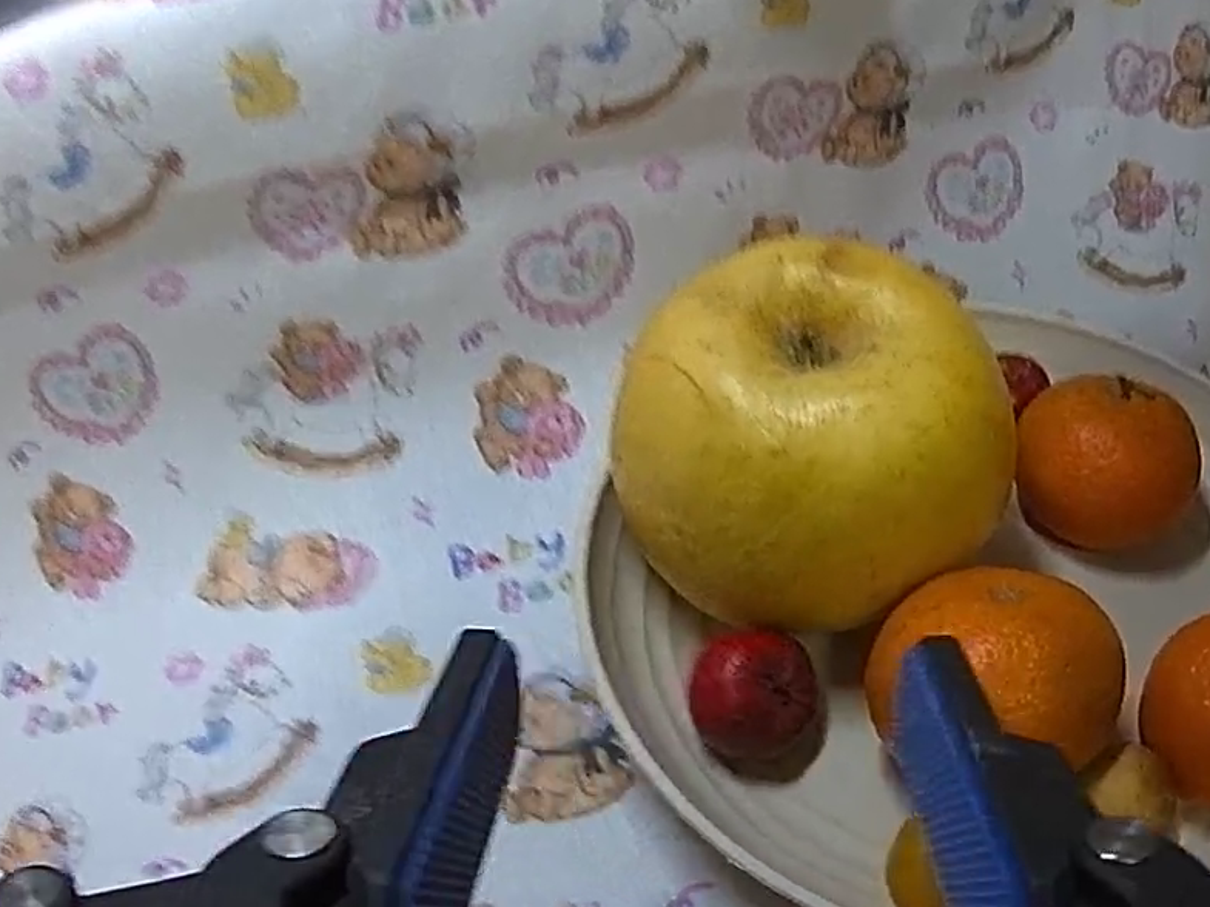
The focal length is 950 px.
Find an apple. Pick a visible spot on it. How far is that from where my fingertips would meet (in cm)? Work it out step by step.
Where the fingertips would meet: pixel (696, 656), depth ≈ 13.1 cm
Apple: pixel (811, 428), depth ≈ 17.3 cm
Forward = object depth - fingertip depth = 17.3 - 13.1 = 4.2 cm
Right of the fingertips ≈ 2.1 cm
Down from the fingertips ≈ -3.1 cm
Total distance = √(forward² + right² + down²) = √(4.2² + 2.1² + (-3.1)²) = 5.6 cm
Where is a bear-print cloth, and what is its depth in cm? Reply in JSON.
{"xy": [57, 434], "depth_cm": 20.8}
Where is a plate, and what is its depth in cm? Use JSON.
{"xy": [811, 838], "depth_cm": 16.6}
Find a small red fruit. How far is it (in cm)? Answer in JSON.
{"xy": [751, 691], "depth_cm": 17.9}
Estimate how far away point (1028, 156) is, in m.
0.287
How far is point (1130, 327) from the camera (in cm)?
29.9
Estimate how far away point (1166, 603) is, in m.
0.216
